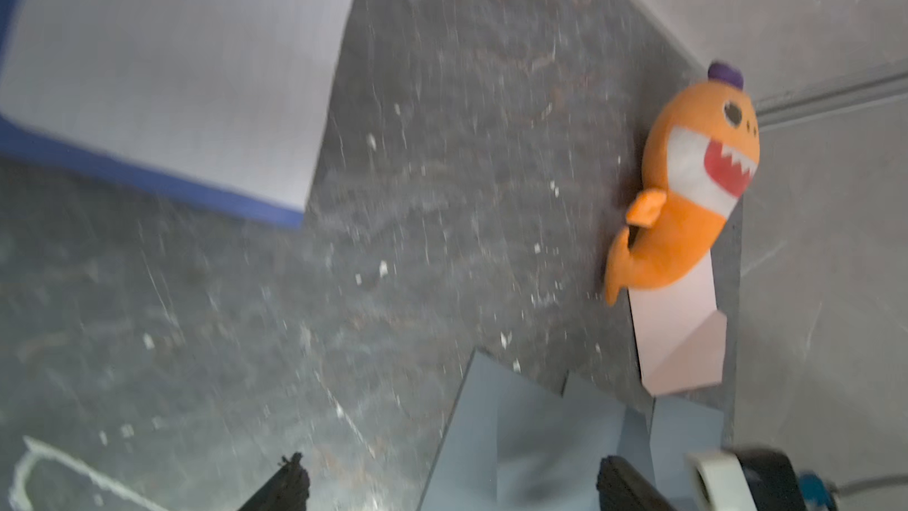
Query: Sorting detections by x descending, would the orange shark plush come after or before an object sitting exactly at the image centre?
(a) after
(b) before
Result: (b)
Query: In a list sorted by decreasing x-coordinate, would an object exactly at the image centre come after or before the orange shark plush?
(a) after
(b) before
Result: (a)
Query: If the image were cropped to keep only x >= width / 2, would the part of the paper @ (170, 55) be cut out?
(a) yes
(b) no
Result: (a)
